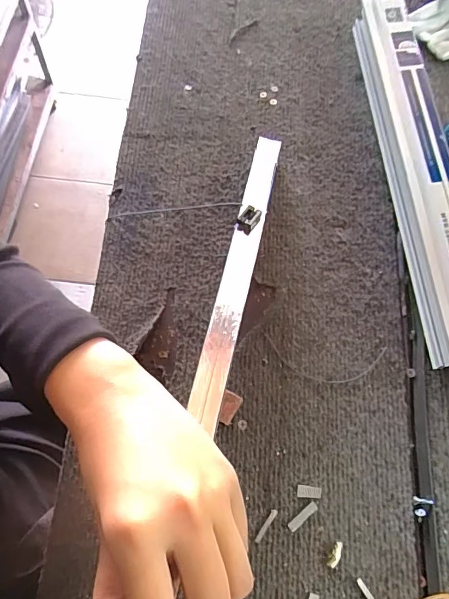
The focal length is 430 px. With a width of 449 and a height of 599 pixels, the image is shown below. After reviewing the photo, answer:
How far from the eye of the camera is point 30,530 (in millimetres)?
299

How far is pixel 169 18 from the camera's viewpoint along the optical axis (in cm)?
47.9

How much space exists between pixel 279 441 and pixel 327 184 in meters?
0.232

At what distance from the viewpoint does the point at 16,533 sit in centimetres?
29.0

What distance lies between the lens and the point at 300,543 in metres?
0.280

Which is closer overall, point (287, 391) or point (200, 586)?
point (200, 586)

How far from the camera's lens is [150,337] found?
0.342 meters

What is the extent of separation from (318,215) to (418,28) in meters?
0.235

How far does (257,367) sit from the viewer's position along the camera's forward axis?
332 mm

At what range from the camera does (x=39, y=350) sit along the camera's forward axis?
0.230 metres

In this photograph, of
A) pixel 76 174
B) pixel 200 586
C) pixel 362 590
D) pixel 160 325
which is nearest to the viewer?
pixel 200 586

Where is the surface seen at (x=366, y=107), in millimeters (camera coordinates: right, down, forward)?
(134, -179, 439)

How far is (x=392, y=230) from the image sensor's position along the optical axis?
0.385m

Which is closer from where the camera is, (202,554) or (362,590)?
(202,554)

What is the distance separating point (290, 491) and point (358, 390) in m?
0.092

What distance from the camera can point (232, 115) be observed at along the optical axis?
42.8 cm

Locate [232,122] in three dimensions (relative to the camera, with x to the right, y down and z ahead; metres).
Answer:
(0.008, -0.162, 0.426)

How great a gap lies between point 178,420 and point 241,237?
0.167 meters

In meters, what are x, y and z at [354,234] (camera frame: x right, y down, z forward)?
(0.111, -0.054, 0.384)

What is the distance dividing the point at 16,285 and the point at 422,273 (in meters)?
0.291

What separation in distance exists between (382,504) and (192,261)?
0.777ft

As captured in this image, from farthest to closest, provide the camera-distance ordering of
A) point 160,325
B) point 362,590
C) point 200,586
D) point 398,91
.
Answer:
point 398,91 > point 160,325 > point 362,590 > point 200,586
